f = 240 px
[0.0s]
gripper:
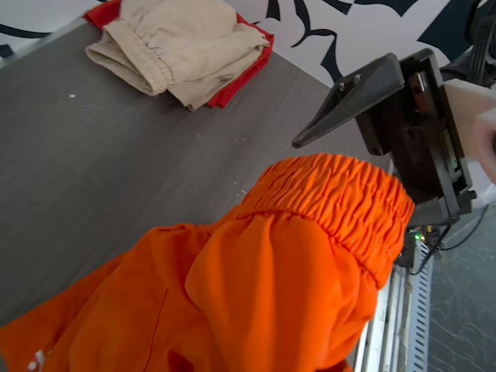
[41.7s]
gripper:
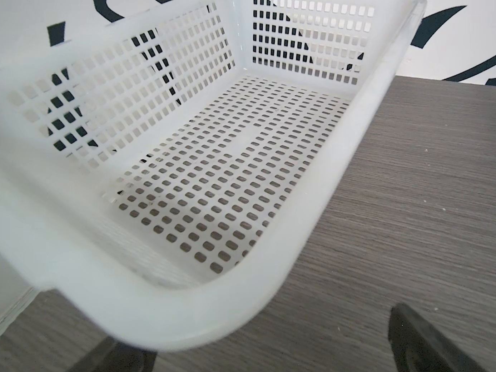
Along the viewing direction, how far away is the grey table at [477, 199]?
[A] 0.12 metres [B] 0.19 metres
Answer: B
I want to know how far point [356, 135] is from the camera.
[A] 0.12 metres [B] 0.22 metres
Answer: A
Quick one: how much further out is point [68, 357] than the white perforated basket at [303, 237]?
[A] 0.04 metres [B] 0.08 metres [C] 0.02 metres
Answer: B
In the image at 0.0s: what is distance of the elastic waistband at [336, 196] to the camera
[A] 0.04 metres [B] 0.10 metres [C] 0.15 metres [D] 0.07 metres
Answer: B
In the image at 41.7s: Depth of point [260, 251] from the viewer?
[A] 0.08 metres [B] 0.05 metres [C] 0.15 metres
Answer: A
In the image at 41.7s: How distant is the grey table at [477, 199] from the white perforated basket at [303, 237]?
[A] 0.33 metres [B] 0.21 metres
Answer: B
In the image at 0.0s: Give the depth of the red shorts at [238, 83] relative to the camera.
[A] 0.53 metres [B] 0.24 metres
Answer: A
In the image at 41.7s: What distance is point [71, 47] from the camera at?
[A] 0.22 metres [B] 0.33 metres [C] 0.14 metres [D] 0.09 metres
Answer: A
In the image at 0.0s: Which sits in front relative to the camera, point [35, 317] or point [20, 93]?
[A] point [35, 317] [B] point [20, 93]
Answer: A
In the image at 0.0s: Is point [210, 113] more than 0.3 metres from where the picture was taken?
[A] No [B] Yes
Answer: B
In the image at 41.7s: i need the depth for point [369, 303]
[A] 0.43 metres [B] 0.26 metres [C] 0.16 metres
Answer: C
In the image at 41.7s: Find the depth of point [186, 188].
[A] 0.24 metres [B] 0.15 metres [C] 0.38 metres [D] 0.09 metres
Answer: A
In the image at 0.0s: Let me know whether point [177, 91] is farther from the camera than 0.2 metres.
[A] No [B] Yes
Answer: B
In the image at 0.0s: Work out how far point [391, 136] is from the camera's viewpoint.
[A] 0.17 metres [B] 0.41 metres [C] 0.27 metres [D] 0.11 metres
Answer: A
